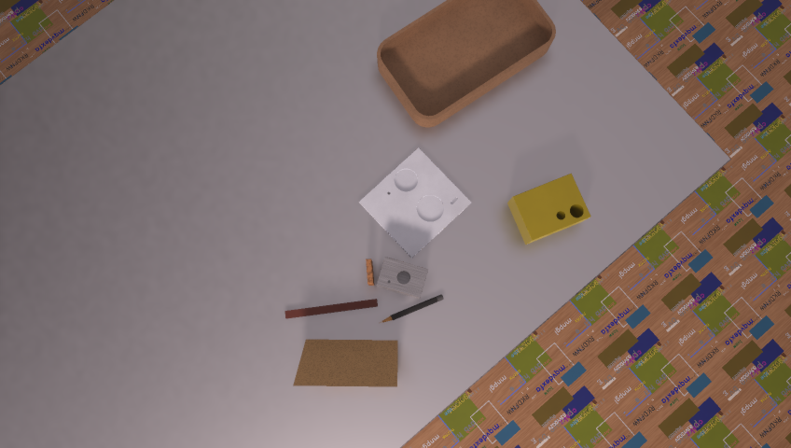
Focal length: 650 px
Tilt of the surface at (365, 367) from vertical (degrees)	29
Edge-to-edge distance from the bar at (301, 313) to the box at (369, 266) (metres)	0.022
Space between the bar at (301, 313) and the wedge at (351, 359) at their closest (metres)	0.036
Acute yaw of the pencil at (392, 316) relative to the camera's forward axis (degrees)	69
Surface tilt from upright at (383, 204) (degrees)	90
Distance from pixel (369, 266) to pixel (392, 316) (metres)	0.094
